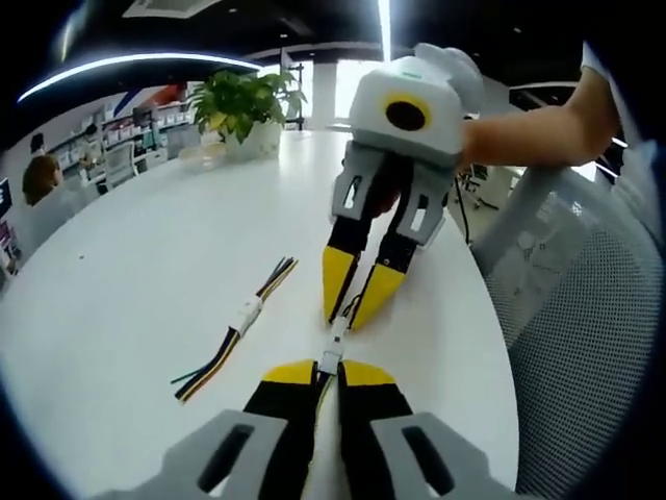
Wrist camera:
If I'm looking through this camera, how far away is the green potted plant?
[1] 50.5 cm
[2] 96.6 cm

1

